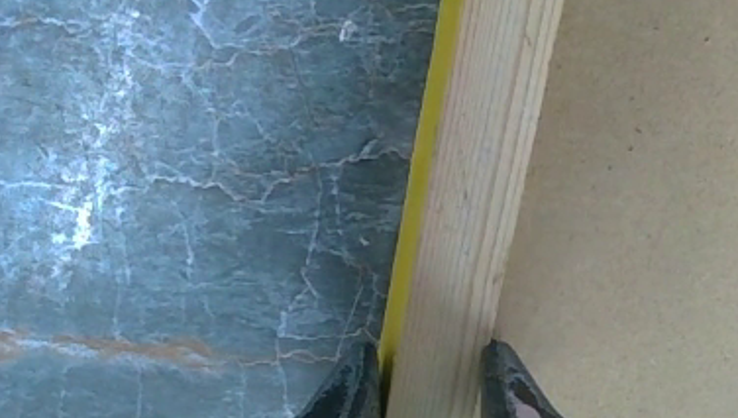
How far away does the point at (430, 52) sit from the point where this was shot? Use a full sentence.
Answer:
The distance from the camera to the point at (430, 52) is 14.5 cm.
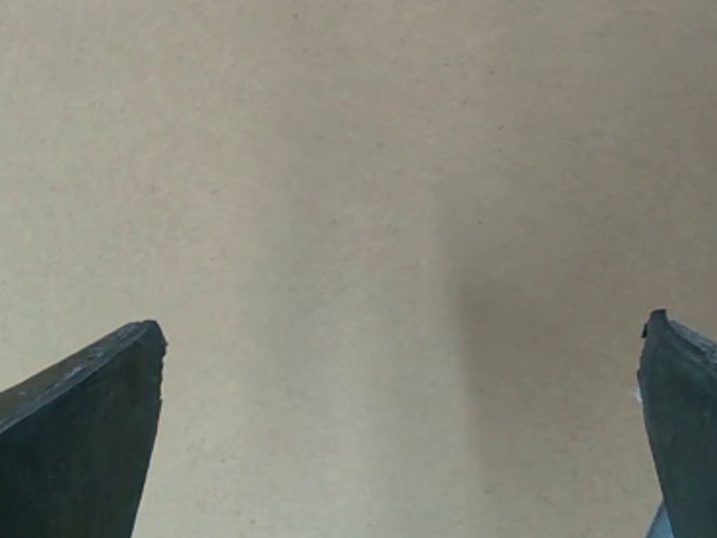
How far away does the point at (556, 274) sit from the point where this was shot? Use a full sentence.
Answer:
The distance from the camera to the point at (556, 274) is 20.7 cm.
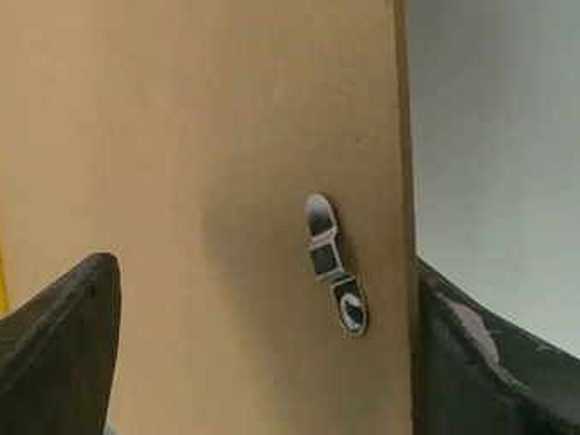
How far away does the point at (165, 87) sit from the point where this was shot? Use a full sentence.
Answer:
The distance from the camera to the point at (165, 87) is 17.7 cm.
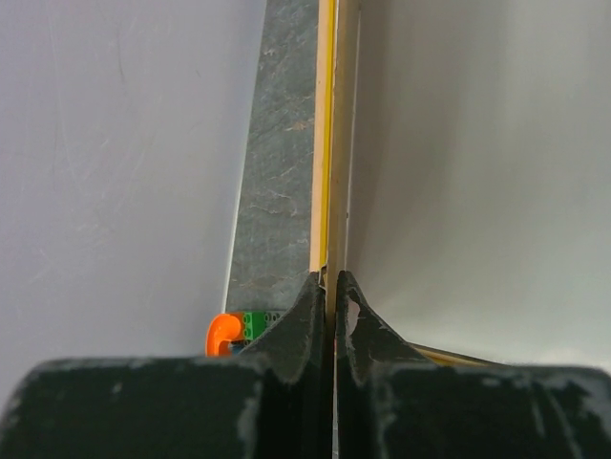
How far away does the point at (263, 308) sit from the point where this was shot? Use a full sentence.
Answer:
The distance from the camera to the point at (263, 308) is 52.3 cm.
